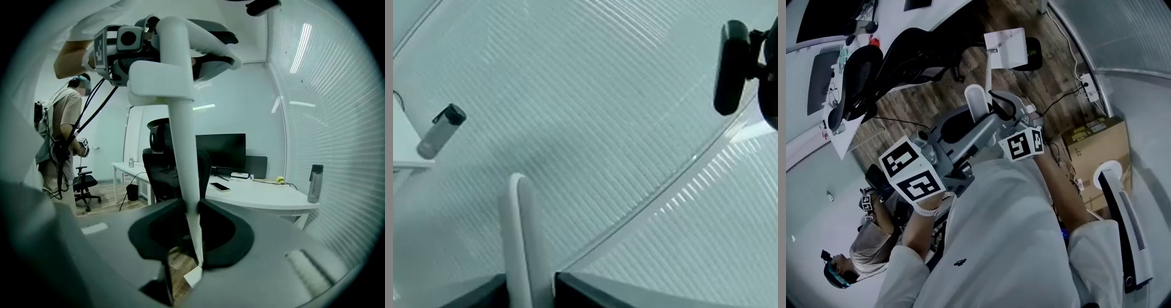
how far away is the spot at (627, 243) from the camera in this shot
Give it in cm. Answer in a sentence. The spot at (627, 243) lies at roughly 63.9 cm from the camera.
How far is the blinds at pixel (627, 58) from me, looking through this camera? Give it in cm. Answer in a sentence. The scene depth at the blinds at pixel (627, 58) is 67.9 cm.
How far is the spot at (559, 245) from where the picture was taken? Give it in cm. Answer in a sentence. From the viewpoint of this photo, the spot at (559, 245) is 64.8 cm away.
